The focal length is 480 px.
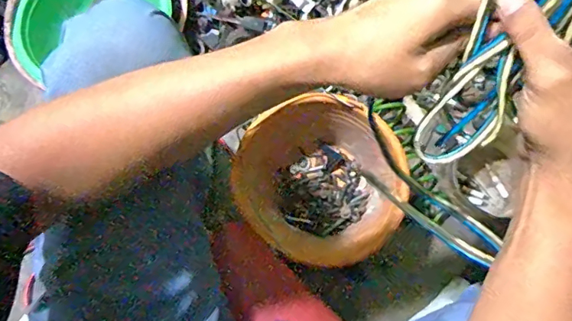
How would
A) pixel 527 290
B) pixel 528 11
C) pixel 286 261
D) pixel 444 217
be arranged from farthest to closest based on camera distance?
pixel 444 217 > pixel 286 261 > pixel 527 290 > pixel 528 11

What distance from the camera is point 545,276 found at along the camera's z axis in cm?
30.6

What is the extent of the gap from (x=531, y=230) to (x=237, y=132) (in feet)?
1.553

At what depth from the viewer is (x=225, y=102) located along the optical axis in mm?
330

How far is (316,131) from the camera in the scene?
85.9cm

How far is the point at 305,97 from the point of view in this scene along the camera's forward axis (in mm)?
709

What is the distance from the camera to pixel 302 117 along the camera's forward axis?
2.807 feet

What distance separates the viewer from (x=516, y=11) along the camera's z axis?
28.4 cm

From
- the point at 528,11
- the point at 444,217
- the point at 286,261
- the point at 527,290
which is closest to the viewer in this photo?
the point at 528,11

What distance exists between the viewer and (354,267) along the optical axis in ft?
2.222

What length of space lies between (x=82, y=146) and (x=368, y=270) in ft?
1.509

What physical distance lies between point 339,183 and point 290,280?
0.811 feet

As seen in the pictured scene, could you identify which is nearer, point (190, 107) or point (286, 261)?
point (190, 107)

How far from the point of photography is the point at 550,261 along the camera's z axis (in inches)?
12.00

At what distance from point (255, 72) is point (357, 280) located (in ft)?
1.393

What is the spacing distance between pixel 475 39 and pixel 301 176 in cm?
55.6

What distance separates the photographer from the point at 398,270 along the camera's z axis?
2.166ft

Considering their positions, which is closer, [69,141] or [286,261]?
[69,141]

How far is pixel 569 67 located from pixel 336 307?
467mm

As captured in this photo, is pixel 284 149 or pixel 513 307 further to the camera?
pixel 284 149

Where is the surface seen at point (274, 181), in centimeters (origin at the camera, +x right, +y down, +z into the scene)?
(-2.0, 3.7, 85.0)

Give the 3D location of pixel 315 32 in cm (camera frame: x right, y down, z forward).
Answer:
(2.1, -9.2, 34.3)

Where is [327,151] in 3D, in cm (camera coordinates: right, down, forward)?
(7.5, -1.6, 86.1)
